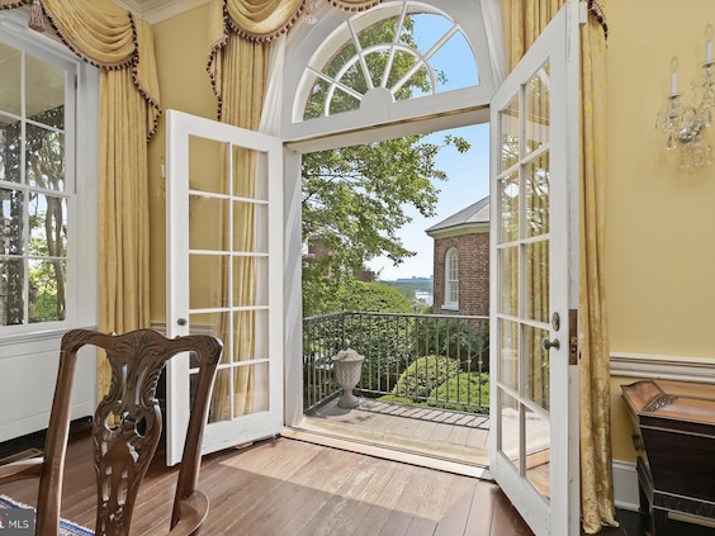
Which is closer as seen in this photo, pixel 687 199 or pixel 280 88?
pixel 687 199

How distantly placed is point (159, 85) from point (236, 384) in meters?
2.50

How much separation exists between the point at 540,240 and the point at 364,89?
1686mm

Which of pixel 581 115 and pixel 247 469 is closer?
pixel 581 115

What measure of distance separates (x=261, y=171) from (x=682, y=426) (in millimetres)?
2629

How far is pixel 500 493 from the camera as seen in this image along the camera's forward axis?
2.18 m

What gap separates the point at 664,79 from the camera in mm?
1989

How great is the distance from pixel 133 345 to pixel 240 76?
2.43 meters

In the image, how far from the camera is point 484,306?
7.17 m

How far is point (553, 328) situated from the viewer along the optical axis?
169 centimetres

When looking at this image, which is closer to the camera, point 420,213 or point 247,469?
point 247,469

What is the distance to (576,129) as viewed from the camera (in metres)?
1.60

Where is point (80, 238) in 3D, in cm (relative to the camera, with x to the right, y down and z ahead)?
(-215, -23, 319)

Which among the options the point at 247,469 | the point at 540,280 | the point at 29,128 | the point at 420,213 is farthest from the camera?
the point at 420,213

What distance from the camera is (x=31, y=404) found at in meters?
2.81

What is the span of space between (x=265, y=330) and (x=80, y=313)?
1.52m

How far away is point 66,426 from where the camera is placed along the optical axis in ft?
3.51

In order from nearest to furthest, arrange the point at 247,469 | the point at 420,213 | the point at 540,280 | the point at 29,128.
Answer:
1. the point at 540,280
2. the point at 247,469
3. the point at 29,128
4. the point at 420,213

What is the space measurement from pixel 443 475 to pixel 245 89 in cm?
281

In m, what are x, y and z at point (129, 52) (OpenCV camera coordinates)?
(-1.73, -1.64, 3.13)

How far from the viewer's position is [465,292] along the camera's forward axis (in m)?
7.42

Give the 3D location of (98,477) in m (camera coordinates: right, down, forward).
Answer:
(-0.63, 0.51, 0.99)

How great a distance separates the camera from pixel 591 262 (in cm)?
196
